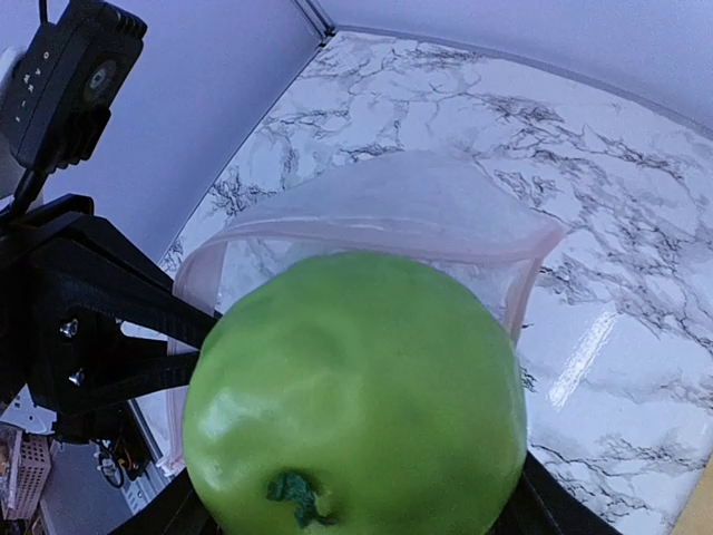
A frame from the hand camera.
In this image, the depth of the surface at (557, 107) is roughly 14 inches.
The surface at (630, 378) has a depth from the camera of 10 inches.
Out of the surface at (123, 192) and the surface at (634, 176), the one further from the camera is the surface at (123, 192).
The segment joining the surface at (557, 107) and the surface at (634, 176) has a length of 5 inches.
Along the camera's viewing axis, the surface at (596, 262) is 12 inches out.
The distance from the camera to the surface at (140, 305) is 4 inches.
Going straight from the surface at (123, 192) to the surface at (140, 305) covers 22 inches.
